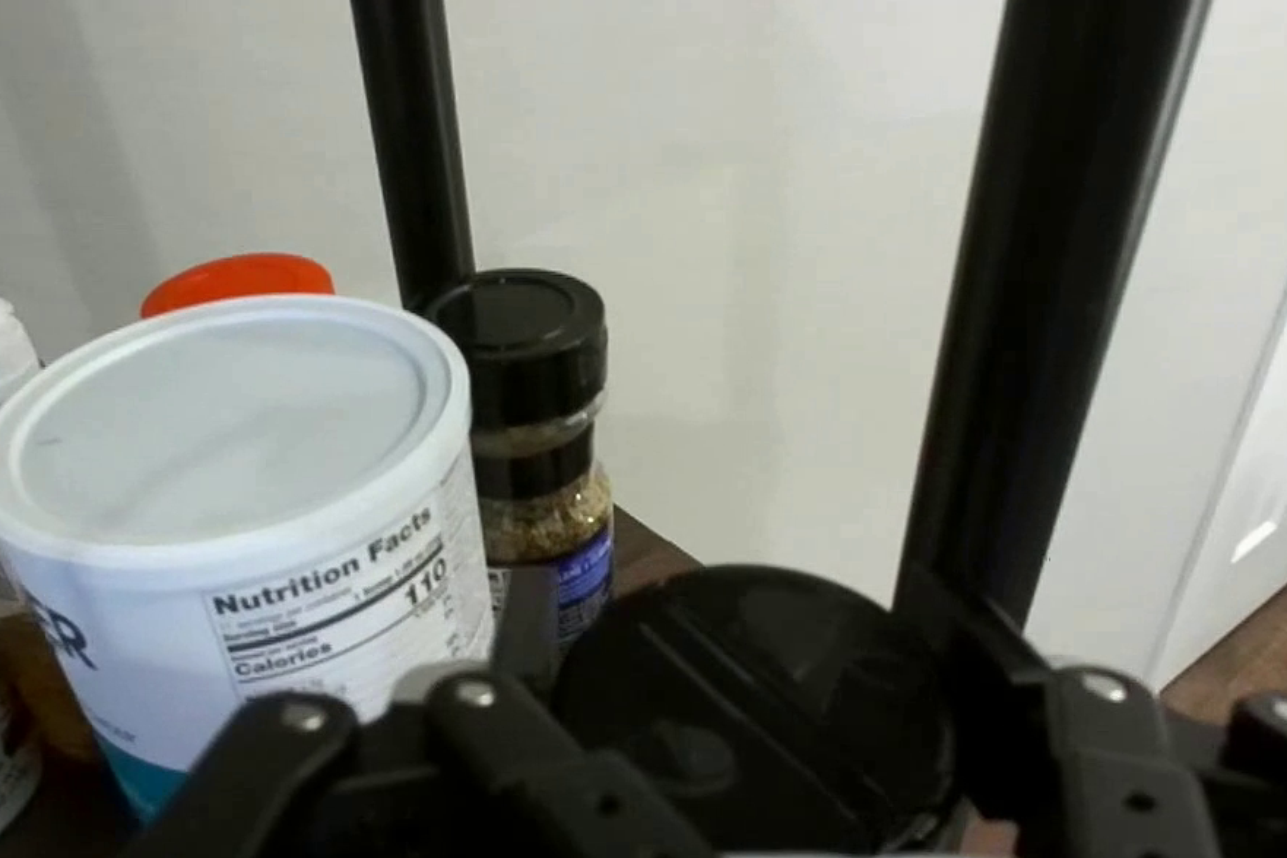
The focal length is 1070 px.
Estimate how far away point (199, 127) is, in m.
0.462
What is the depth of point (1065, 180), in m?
0.177
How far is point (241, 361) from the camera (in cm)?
24.7
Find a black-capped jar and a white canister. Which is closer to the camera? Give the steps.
Black-capped jar: pixel (526, 316), depth ~ 27.1 cm
White canister: pixel (221, 491), depth ~ 20.6 cm
Comparison: 20.6 < 27.1
Closer: white canister
